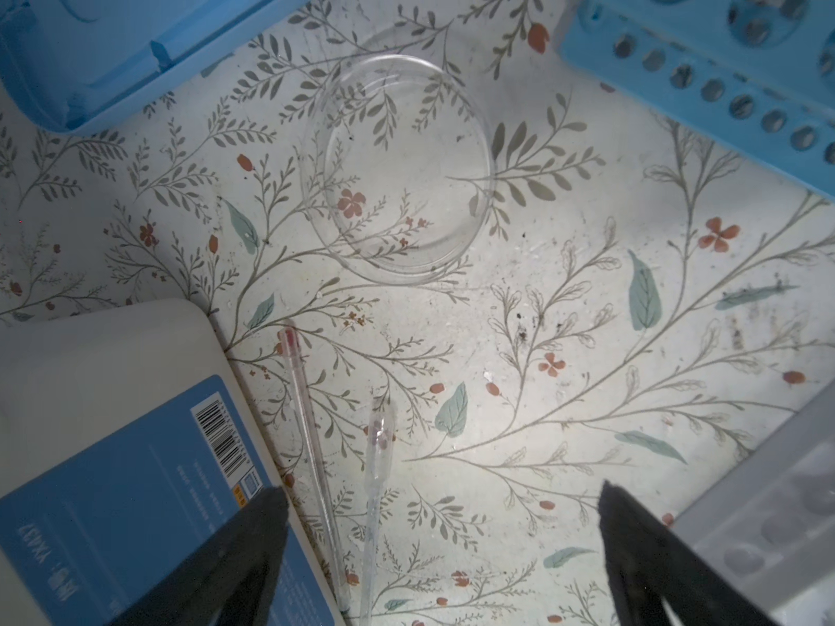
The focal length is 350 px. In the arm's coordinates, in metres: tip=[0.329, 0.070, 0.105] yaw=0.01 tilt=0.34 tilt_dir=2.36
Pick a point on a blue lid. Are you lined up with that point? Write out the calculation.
Blue lid: pixel (87, 59)
Spot straight below the gripper: (483, 364)
Error right in the picture: about -0.215 m
Error up in the picture: about 0.148 m
Picture right, in the arm's axes = (cos(yaw), sin(yaw)) = (cos(0.01), sin(0.01)) = (1.000, 0.010)
Picture up, in the arm's axes = (-sin(yaw), cos(yaw)) = (-0.010, 1.000)
Move = error right * picture right + error up * picture up = -0.215 * (1.000, 0.010) + 0.148 * (-0.010, 1.000) = (-0.216, 0.146) m
New position = tip + move = (0.329, 0.070) + (-0.216, 0.146) = (0.113, 0.216) m
Length of the move = sqrt((-0.216)^2 + 0.146^2) = 0.261 m
Lined up (within 0.02 m)? 0.261 >= 0.02, so no
